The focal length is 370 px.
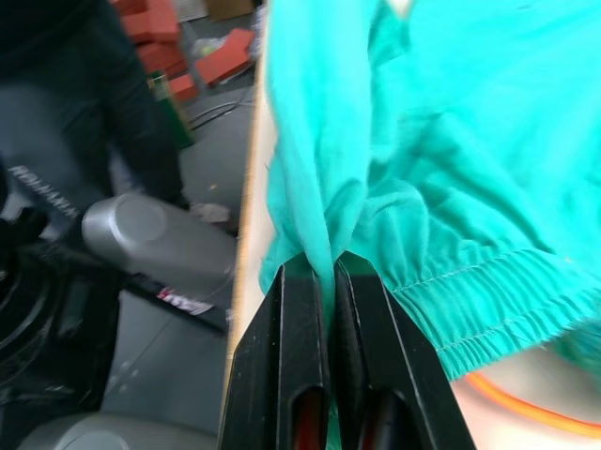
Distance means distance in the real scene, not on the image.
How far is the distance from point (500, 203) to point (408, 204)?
0.112ft

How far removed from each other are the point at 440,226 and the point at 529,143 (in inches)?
2.70

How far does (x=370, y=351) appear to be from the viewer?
0.062 meters

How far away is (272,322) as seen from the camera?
67mm

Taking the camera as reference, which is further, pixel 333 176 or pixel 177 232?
pixel 177 232

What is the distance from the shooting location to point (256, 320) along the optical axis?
0.069m

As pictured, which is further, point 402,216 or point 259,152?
point 259,152

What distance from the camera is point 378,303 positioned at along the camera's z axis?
7.1 centimetres

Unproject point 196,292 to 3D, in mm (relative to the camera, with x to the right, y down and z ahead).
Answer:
(-142, 95, 493)

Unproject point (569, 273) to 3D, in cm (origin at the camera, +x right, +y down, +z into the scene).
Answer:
(7.3, 1.4, 9.9)

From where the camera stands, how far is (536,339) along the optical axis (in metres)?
0.094

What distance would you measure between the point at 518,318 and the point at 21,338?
1.126ft

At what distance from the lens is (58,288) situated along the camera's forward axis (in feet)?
1.062

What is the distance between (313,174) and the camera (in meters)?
0.083

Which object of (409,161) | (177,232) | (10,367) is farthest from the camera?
(177,232)

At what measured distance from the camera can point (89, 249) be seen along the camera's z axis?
0.415 m

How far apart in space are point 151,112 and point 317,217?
884 millimetres

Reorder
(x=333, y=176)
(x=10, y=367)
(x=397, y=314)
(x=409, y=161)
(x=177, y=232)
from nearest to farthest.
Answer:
(x=397, y=314)
(x=333, y=176)
(x=409, y=161)
(x=10, y=367)
(x=177, y=232)

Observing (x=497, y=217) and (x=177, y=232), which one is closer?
(x=497, y=217)

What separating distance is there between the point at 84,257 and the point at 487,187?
14.57 inches

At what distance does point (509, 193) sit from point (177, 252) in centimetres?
38.6

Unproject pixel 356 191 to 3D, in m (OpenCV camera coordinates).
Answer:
(0.014, -0.008, 0.096)

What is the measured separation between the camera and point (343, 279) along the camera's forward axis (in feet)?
0.251
